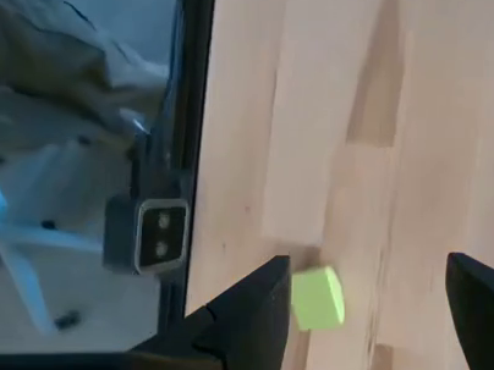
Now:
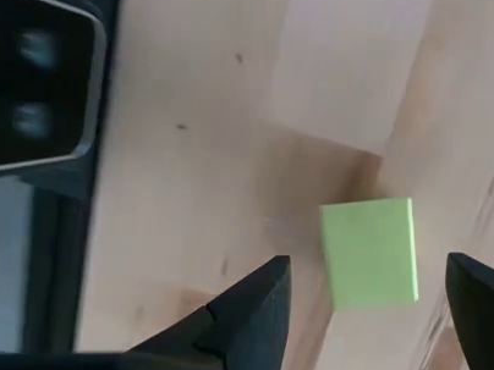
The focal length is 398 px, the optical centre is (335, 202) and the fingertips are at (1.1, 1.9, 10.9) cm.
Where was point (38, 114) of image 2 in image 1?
[162, 244]
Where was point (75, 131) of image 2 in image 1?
[178, 251]
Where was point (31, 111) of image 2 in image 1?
[160, 244]
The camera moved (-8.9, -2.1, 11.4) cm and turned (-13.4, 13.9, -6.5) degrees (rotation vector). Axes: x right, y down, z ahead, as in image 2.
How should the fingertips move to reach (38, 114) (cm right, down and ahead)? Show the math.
Same point in image 1: (162, 244)
Lens distortion: small
Without the rotation = (162, 244) rotated by (13.4, -13.9, 6.5) degrees = (29, 120)
Parallax in x = 29 - 38 = -9 px, too small to triangulate
Depth ≈ 10.2 cm
Right of the camera = (x - centre x) * depth / focal length = (38 - 335) * 10.2 / 398 = -7.6 cm
Down from the camera = (y - centre y) * depth / focal length = (114 - 202) * 10.2 / 398 = -2.3 cm
From the fingertips = (right, down, depth) - fingertips = (-7.6, -2.3, 10.2) - (1.1, 1.9, 10.9) = (-8.7, -4.2, -0.7) cm
If I closed now, would that point be between the fingertips? no
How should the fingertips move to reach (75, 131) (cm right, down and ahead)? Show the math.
Same point in image 1: (178, 251)
Lens distortion: small
Without the rotation = (178, 251) rotated by (13.4, -13.9, 6.5) degrees = (51, 131)
Parallax in x = 51 - 75 = -24 px
Pixels from centre = 51 - 335 = -284 px
Depth = (focal length * move right - pixels from centre * move ahead) / parallax = (398 * (-8.9) - (-284) * 11.4) / (-24) = (-3542.2 - (-3237.6)) / (-24) = -304.6 / (-24) = 12.7 cm
Right of the camera ≈ -8.4 cm
Down from the camera ≈ -2.3 cm
From the fingertips = (right, down, depth) - fingertips = (-8.4, -2.3, 12.7) - (1.1, 1.9, 10.9) = (-9.5, -4.2, 1.8) cm
If I closed now, would that point be between the fingertips? no
